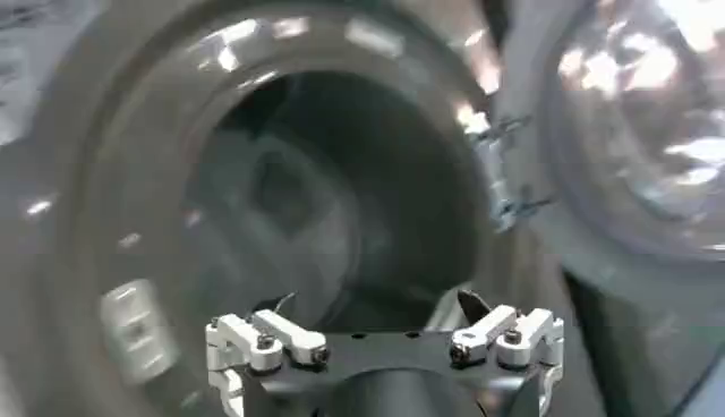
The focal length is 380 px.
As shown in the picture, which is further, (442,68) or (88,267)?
(442,68)

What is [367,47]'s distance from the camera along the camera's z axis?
47.6cm

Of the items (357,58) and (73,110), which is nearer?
(73,110)

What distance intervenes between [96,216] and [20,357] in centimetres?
12.3

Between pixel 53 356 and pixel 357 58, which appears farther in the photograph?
pixel 357 58

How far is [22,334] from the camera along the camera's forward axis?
0.297 m

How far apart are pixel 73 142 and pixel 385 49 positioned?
1.180 feet

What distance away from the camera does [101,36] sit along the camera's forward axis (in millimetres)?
315

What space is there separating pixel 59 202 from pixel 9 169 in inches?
1.51

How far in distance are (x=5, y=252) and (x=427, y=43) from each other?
493mm

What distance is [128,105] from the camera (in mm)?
328

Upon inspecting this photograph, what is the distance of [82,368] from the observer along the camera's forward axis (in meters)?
0.306

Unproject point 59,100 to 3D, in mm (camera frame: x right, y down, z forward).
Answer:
(-244, -91, 298)

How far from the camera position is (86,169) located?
12.15 inches

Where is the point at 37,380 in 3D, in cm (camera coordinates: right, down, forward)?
(-26.1, 13.4, 29.9)

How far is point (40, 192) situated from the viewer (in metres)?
0.293

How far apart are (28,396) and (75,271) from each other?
103 millimetres

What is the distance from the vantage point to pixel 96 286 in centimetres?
31.3

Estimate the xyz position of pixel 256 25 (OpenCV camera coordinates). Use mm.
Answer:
(-115, -202, 400)

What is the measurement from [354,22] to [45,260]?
1.303 ft

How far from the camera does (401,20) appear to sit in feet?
1.557
